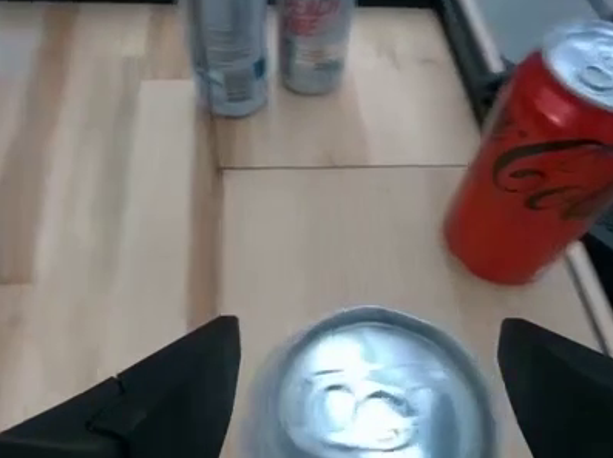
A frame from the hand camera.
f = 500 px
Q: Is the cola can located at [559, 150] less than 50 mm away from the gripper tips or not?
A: no
